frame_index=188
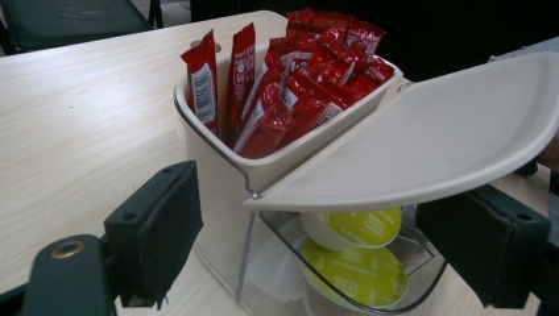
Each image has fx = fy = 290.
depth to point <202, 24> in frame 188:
52.0 centimetres
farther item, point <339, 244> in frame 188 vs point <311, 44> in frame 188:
point <311, 44> in frame 188
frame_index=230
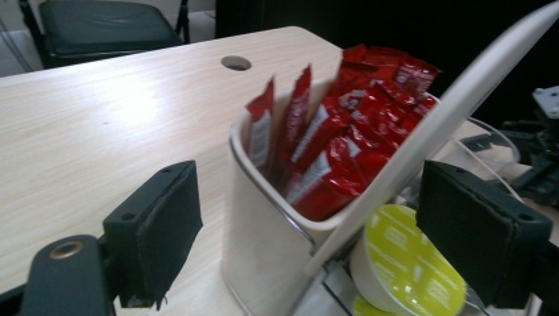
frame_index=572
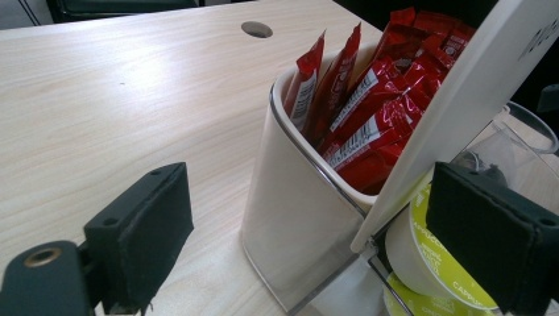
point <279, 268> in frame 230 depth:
13.4 centimetres
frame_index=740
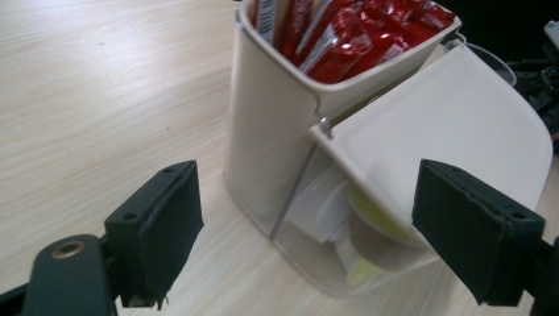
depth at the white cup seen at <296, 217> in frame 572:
13.1 centimetres
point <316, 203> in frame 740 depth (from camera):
16.4 centimetres
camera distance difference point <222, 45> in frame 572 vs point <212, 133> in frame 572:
10.5 centimetres
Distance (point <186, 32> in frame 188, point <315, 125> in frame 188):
43.4 centimetres
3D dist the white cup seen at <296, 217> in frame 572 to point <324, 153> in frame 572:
3.9 centimetres
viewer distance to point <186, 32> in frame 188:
48.5 centimetres
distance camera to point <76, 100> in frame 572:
27.0 centimetres
